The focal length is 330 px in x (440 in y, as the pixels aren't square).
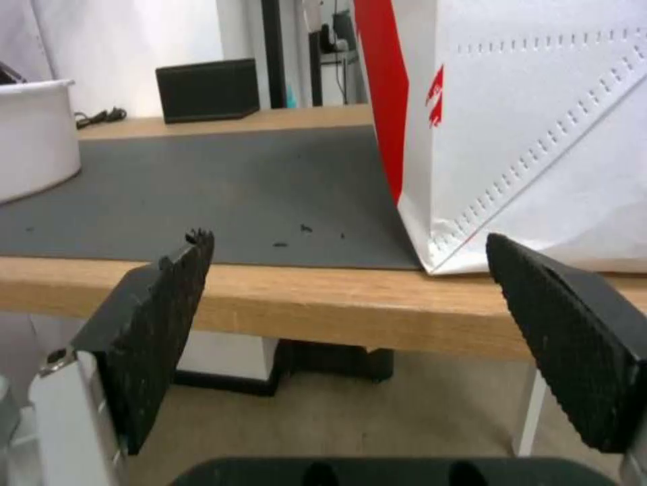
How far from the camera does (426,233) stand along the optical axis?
216mm

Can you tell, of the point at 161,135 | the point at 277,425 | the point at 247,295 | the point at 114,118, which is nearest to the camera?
the point at 247,295

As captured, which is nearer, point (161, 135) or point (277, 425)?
point (161, 135)

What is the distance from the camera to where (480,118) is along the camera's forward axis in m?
0.188

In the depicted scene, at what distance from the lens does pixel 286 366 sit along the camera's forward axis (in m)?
1.254

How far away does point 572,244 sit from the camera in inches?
7.77

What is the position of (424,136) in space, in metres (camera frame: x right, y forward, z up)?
(0.061, 0.201, 0.049)

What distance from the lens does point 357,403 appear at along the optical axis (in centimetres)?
113.2

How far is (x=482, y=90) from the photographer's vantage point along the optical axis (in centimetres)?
18.4

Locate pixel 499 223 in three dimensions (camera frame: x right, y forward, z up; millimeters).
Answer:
(108, 202, 9)

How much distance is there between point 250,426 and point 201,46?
0.883 m

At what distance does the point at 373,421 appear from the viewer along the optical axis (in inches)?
42.30

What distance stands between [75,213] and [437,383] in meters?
1.128

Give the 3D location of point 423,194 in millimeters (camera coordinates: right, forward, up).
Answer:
(64, 213, 23)

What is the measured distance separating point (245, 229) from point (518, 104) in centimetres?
22.0

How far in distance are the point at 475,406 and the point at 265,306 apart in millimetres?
1078

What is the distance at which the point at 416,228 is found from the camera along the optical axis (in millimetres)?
225

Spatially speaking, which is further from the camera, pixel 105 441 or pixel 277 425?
pixel 277 425

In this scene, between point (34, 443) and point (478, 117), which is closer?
point (34, 443)

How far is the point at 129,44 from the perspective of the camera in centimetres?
88.5

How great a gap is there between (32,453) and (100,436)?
14 mm

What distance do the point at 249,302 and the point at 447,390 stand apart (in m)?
1.089

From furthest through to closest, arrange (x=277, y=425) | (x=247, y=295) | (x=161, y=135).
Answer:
(x=277, y=425) → (x=161, y=135) → (x=247, y=295)
